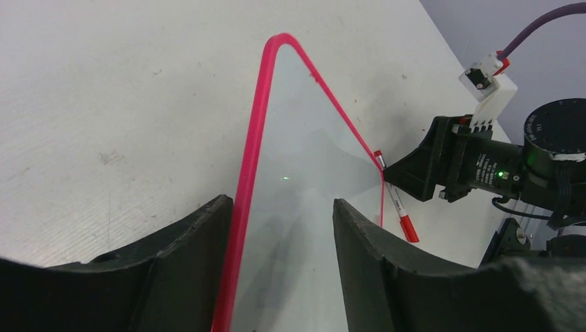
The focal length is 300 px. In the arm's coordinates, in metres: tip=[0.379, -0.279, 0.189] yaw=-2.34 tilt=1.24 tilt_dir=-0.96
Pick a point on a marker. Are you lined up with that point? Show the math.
Marker: at (410, 232)
Going straight down, the gripper lands at: (274, 206)
Error right in the image ≈ 0.282 m
Error up in the image ≈ 0.016 m, ignoring height (the point only appears below the landing spot because of the viewpoint)
Image right, in the arm's axes = (cos(yaw), sin(yaw)) = (cos(-2.34), sin(-2.34)) = (-0.696, -0.718)
Image up, in the arm's axes = (-sin(yaw), cos(yaw)) = (0.718, -0.696)
Move = error right × image right + error up × image up = 0.282 × (-0.696, -0.718) + 0.016 × (0.718, -0.696) = (-0.185, -0.214) m
Target = tip + move = (0.379, -0.279) + (-0.185, -0.214) = (0.194, -0.493) m
Distance to move = √((-0.185)² + (-0.214)²) = 0.283 m
Lined up (within 0.02 m)? 0.283 ≥ 0.02, so no
